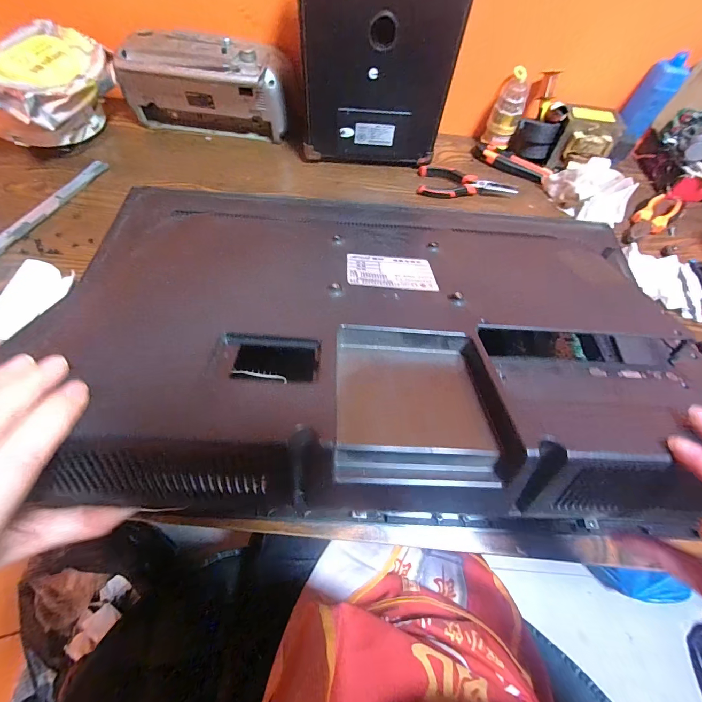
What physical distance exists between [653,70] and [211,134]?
2.334 feet

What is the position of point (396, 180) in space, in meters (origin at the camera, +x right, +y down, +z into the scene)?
(0.074, -0.277, 0.554)

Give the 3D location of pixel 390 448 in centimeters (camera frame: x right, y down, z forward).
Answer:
(2.2, 5.4, 19.0)

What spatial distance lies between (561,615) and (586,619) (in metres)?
0.06

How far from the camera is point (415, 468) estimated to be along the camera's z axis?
0.19 metres

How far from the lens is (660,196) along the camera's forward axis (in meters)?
0.56

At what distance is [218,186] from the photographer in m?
0.52

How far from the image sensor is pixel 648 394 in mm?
251

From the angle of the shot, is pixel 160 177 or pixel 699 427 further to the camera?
pixel 160 177

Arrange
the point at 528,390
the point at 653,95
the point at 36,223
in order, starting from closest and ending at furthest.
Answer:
the point at 528,390 < the point at 36,223 < the point at 653,95

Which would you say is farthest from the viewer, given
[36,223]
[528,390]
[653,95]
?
[653,95]

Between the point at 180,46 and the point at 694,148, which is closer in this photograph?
the point at 180,46

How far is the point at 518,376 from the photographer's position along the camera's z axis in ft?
0.82

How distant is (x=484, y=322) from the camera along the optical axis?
0.26m

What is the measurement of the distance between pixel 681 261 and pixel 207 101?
0.76 metres

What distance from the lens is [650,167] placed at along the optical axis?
0.57 meters

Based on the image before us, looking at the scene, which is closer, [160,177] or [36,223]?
[36,223]

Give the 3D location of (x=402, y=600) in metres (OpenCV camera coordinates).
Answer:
(0.061, 0.293, 0.401)

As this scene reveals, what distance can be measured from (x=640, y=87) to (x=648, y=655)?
119.3 centimetres

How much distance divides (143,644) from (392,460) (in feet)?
1.78

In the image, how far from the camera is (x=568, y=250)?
369 millimetres

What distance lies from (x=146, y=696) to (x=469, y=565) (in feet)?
1.53

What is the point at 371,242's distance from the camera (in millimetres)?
349
